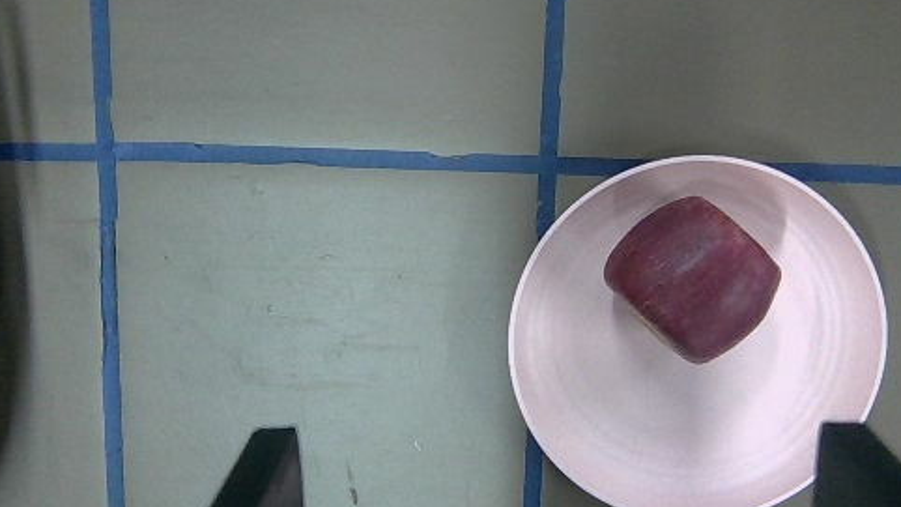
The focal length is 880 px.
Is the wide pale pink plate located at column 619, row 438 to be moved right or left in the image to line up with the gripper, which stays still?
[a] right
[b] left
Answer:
b
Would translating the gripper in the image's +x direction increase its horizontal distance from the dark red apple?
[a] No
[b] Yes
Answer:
a
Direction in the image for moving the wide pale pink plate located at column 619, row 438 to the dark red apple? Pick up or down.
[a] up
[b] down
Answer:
a
